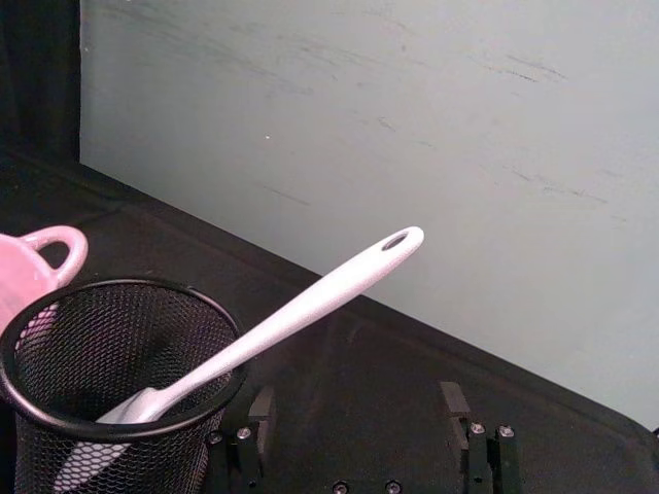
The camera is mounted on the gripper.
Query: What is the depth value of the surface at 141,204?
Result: About 48.6 centimetres.
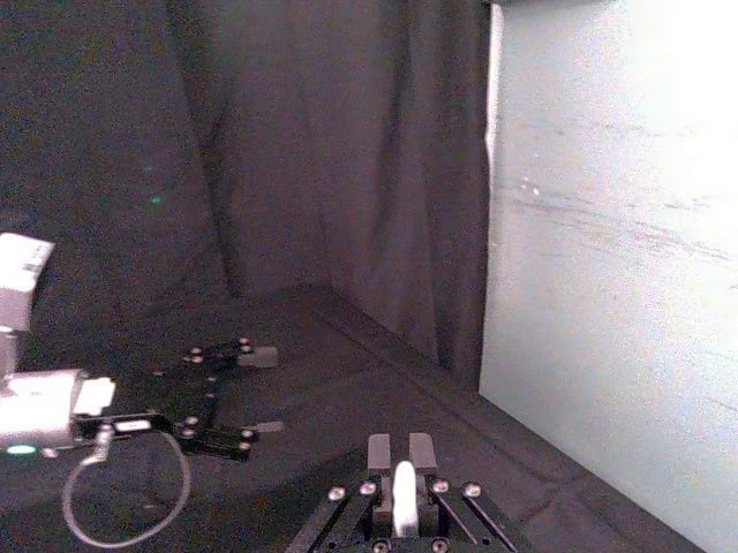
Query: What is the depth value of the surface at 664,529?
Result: About 38.5 centimetres.
